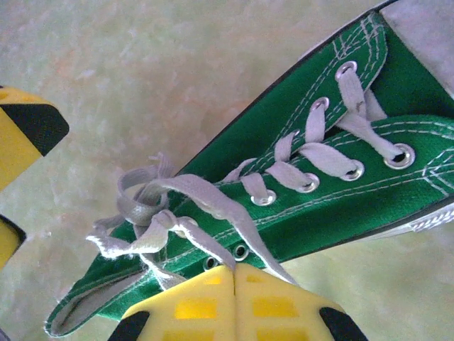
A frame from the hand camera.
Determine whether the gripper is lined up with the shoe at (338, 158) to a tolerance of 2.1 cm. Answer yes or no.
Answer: No
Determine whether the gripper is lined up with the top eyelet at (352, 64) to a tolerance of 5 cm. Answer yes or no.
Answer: No
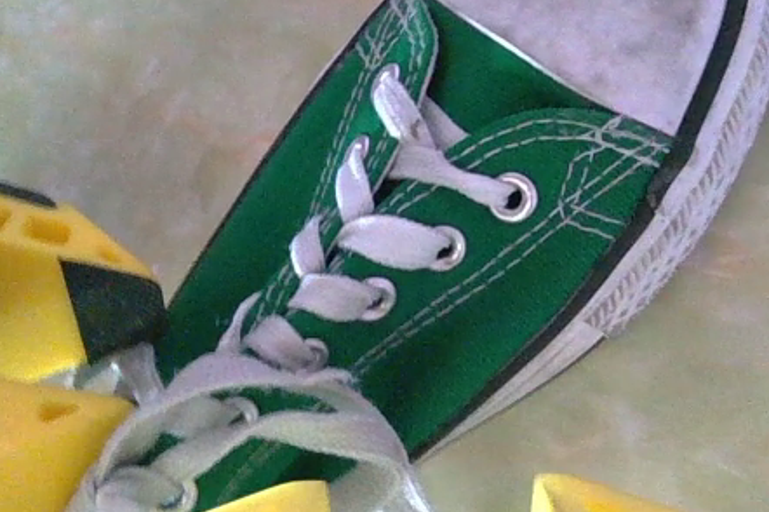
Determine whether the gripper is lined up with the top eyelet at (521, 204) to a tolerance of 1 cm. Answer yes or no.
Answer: No
